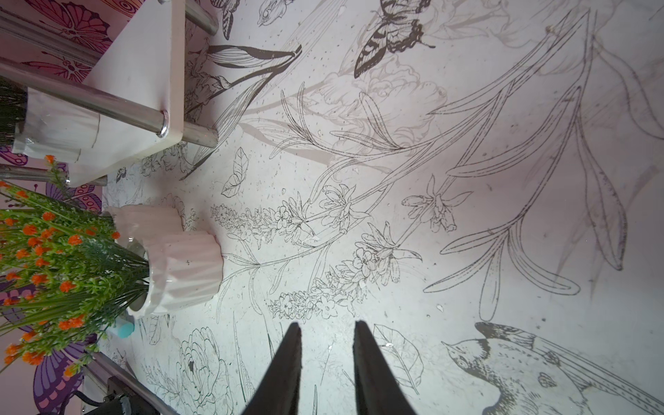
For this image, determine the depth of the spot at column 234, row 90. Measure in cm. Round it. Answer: 31 cm
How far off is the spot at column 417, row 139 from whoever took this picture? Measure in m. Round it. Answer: 0.18 m
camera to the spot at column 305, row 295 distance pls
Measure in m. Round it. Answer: 0.23 m
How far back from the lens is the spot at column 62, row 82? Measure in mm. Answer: 203 mm
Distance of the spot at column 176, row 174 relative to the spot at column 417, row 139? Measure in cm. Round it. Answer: 38 cm
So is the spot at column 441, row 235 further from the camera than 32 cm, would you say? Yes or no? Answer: no
